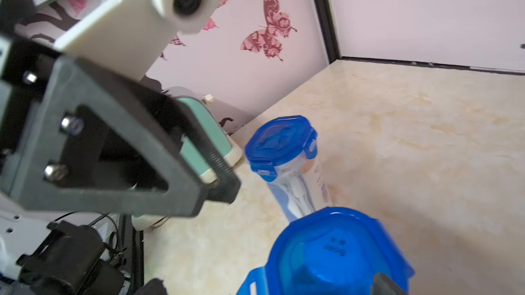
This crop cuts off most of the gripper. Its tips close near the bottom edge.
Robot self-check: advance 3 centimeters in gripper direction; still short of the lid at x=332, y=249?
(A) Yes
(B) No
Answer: A
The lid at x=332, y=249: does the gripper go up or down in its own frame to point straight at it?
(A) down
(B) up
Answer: A
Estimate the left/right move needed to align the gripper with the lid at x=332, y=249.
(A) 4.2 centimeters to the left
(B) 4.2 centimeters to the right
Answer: B
